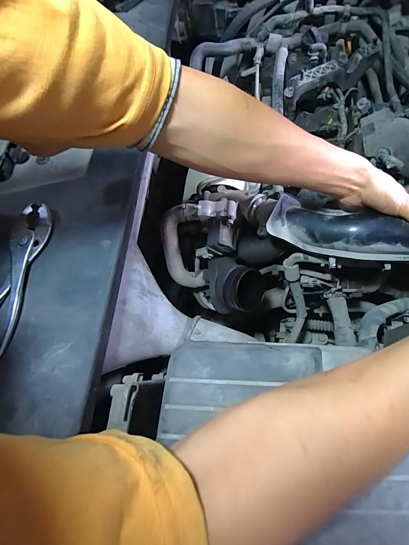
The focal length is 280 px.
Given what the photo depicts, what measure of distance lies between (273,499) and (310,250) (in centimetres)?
28.6

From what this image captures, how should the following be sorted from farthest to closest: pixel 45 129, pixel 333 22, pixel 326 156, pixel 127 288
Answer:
1. pixel 333 22
2. pixel 127 288
3. pixel 326 156
4. pixel 45 129

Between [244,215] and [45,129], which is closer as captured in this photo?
[45,129]

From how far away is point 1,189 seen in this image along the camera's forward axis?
0.413 m

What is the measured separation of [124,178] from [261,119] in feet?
0.660

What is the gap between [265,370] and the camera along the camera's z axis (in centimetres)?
24.0

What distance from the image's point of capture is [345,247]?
1.090 feet

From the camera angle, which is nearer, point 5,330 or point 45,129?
point 45,129

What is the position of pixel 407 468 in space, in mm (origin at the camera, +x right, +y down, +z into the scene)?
(155, 147, 201)

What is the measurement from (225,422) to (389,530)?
144 mm

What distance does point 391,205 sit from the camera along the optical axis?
29.3 centimetres

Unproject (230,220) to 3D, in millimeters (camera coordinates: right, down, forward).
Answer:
(43, -82, 406)

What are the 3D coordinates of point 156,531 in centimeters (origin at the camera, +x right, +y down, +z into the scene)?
(-1.9, 11.4, 13.8)

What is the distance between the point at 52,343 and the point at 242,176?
25.8cm

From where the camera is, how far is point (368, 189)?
0.295 m

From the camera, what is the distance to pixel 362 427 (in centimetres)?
15.2

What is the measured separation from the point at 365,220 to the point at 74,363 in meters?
0.360

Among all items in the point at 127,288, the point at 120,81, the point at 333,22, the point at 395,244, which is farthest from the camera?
the point at 333,22

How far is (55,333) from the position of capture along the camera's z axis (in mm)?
318

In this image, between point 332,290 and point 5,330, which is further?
point 332,290

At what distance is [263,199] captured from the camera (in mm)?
410

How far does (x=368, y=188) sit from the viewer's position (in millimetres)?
295

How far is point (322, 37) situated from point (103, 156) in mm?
498
